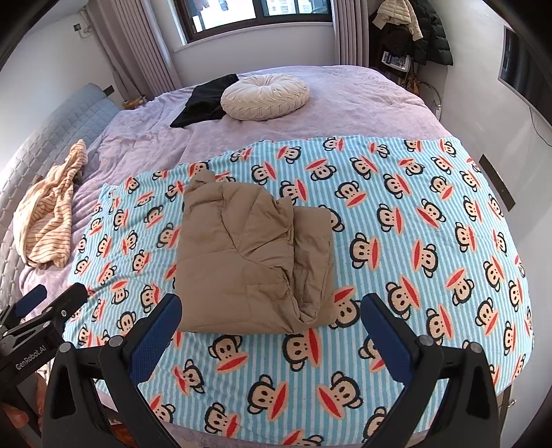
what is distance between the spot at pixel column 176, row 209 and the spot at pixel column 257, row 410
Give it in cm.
Approx. 53.7 cm

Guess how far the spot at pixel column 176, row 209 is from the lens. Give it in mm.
Approx. 567 mm

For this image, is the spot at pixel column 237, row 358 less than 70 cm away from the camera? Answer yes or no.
Yes

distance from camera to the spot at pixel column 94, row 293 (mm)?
Approx. 458 mm

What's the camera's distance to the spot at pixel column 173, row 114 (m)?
Approx. 0.975 m

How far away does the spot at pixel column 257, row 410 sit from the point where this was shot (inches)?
Approx. 10.5 in

